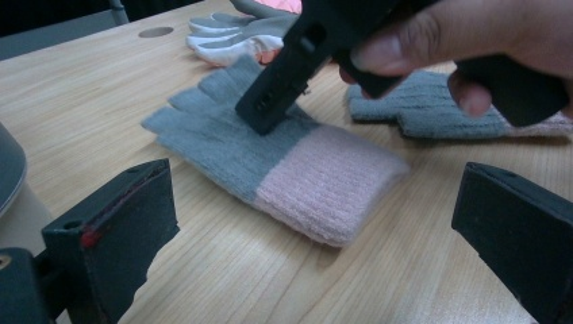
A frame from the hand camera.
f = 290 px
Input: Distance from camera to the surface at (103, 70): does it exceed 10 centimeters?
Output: Yes.
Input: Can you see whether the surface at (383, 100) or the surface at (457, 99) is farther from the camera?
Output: The surface at (383, 100).
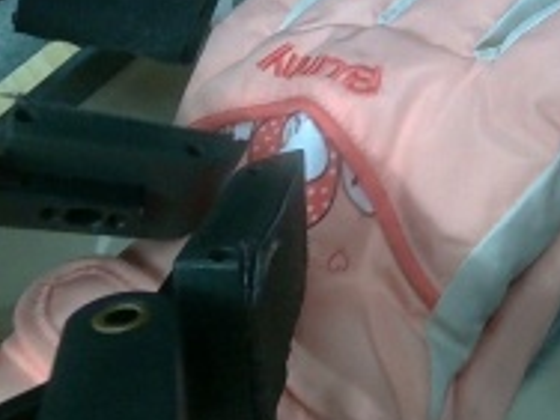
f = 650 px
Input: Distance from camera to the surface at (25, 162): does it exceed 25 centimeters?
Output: No.
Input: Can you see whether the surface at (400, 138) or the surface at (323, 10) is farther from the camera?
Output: The surface at (323, 10).
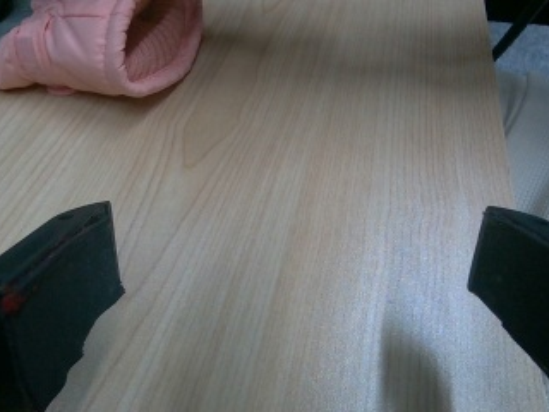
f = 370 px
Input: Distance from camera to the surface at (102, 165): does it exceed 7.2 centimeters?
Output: Yes.
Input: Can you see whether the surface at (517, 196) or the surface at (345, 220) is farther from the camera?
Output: The surface at (517, 196).
